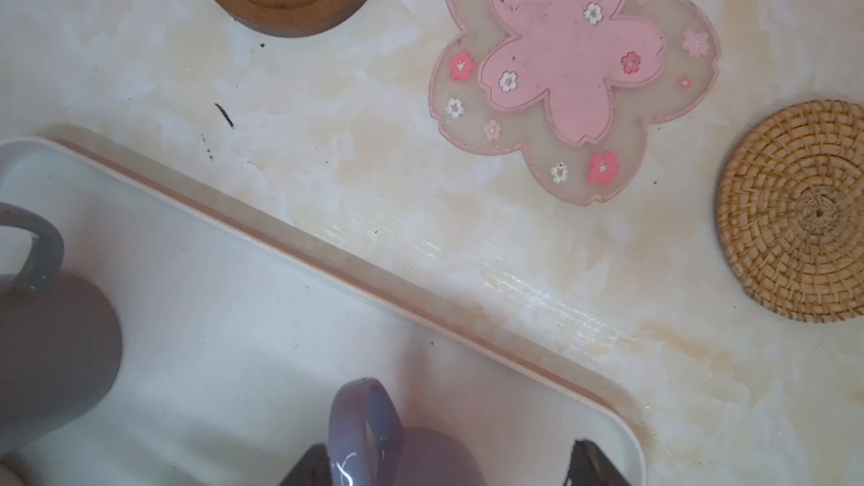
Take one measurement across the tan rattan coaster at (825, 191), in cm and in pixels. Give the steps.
Real size ≈ 10.7 cm
Edges: (794, 105), (856, 315)
Size in the image = sqrt((856 - 794)^2 + (315 - 105)^2) = 219 px
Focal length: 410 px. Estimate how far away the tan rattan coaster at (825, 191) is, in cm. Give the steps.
Depth = focal length * real size / size in the image = 410 * 10.7 / 219 = 20.0 cm
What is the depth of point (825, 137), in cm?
21.4
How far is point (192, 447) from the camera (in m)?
0.219
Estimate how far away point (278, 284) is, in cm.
21.9
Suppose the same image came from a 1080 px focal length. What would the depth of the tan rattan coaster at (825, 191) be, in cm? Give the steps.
Depth = focal length * real size / size in the image = 1080 * 10.7 / 219 = 52.8 cm
